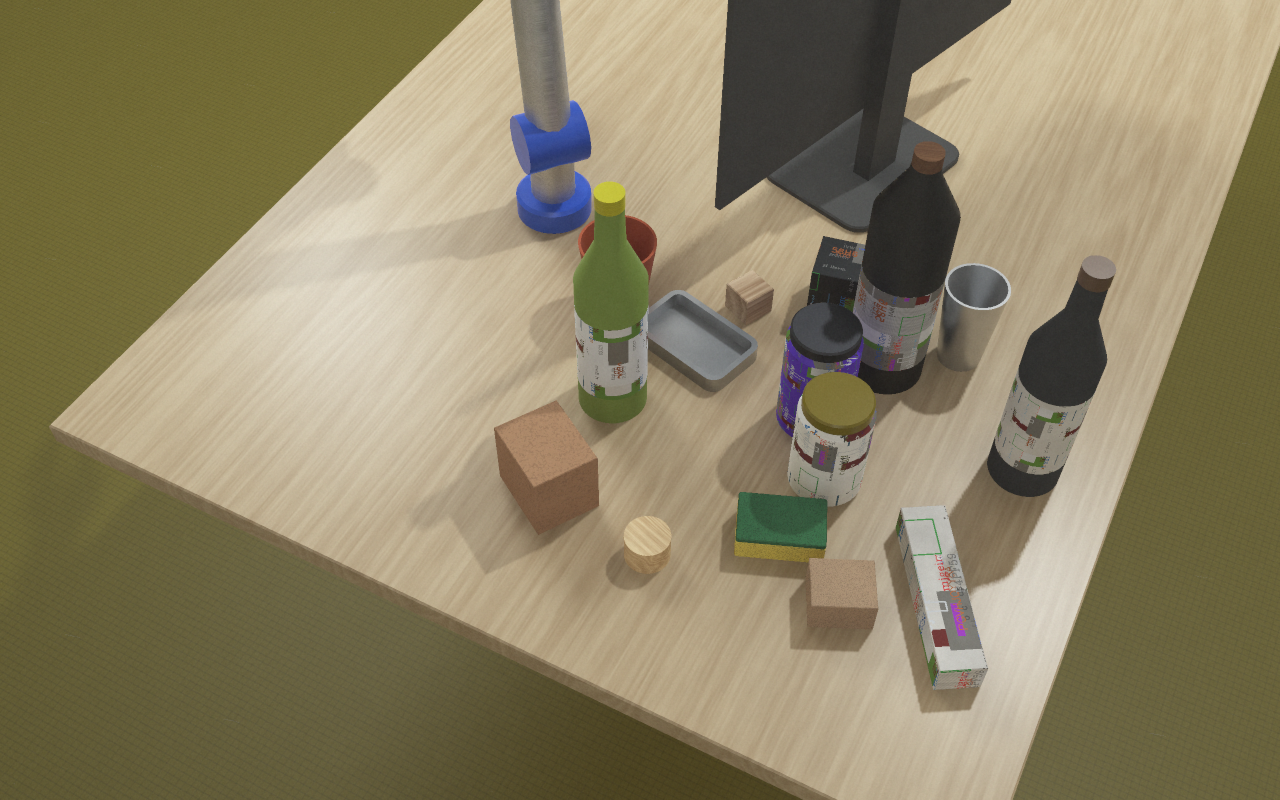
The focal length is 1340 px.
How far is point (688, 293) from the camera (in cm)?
156.4
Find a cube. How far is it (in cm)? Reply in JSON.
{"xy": [749, 297], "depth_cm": 153.5}
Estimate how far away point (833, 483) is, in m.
1.360
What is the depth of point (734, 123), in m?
1.442
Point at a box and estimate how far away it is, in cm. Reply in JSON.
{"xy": [547, 466], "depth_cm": 132.5}
